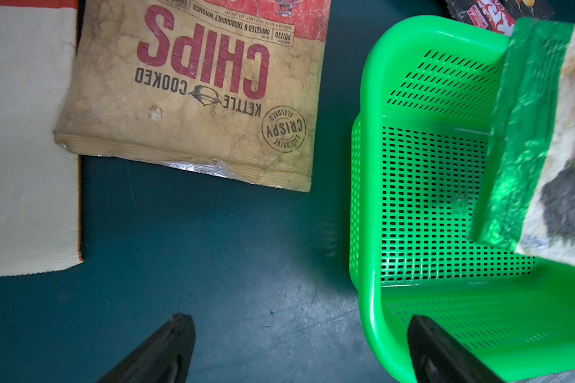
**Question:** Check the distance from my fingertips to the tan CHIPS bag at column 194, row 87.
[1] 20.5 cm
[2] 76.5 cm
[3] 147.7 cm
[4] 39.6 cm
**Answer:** [1]

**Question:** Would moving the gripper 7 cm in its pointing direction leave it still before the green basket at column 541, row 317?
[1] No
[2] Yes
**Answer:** [2]

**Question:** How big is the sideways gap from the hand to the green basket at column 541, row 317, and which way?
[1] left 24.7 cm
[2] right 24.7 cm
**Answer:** [2]

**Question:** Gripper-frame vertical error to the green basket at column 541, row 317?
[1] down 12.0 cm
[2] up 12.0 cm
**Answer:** [1]

